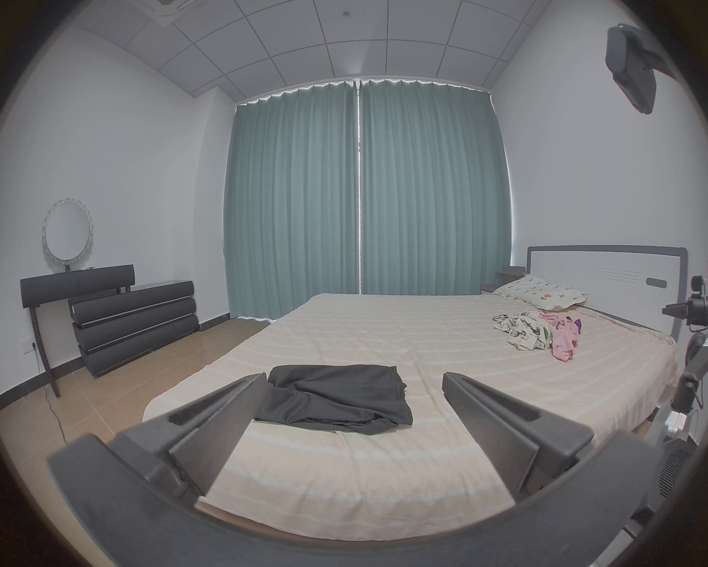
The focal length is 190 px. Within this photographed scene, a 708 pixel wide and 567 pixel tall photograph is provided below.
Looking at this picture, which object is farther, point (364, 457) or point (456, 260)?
point (456, 260)

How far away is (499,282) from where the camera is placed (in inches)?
73.43

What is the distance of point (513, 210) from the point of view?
5.372 ft

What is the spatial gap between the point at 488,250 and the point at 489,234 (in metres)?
0.173

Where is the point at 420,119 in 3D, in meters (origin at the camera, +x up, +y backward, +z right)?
(1.833, -1.652, 0.744)

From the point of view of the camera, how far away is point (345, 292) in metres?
1.991

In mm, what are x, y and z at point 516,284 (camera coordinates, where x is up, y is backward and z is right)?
(-5, -1354, 1410)

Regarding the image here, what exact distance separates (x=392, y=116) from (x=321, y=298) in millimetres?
2081

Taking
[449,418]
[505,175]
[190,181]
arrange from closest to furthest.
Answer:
1. [449,418]
2. [190,181]
3. [505,175]

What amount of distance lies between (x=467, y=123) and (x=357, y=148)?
1.359 meters

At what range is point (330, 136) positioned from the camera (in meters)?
1.767

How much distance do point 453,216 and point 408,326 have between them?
4.935 ft

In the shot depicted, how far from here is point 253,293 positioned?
7.086ft

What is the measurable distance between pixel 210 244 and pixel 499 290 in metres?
2.965

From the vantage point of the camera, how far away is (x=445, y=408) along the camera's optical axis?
333mm

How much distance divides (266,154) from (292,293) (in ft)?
5.500

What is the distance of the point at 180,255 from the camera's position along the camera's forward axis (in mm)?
1526

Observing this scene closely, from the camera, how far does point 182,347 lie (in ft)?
4.391

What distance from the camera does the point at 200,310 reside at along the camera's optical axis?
173.1 cm

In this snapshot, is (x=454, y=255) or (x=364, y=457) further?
(x=454, y=255)

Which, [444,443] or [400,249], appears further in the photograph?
[400,249]

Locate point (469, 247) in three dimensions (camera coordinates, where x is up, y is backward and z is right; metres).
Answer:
(0.384, -1.814, 1.227)

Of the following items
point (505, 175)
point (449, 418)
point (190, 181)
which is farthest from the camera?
point (505, 175)
